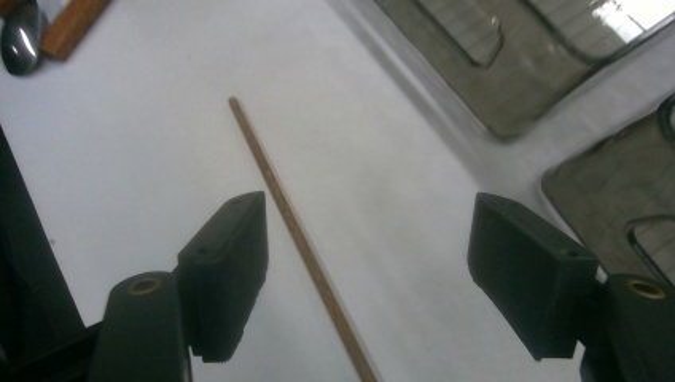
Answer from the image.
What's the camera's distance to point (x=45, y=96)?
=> 21.3 cm
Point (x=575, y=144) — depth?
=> 19.0 cm
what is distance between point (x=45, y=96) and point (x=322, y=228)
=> 19.2 cm
